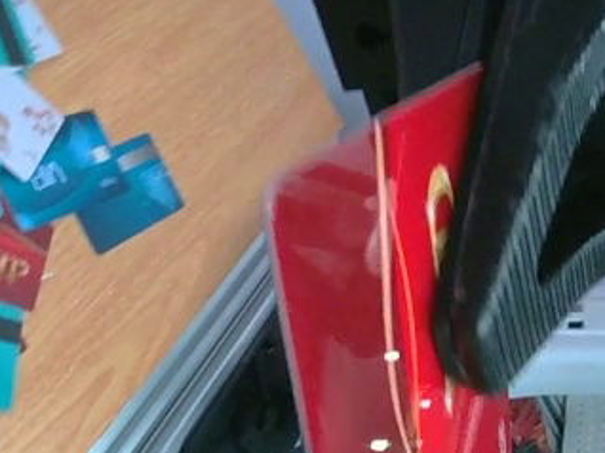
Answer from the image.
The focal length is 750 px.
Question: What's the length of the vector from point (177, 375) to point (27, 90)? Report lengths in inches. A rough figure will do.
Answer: Looks like 7 in.

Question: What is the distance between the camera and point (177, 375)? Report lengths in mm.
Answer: Estimated at 455 mm.

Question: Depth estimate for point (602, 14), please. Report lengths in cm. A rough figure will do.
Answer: Depth: 9 cm.

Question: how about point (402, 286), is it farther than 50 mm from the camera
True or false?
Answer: True

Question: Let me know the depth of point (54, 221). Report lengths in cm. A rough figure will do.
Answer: I'd estimate 41 cm.

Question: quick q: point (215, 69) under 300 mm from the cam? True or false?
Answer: False

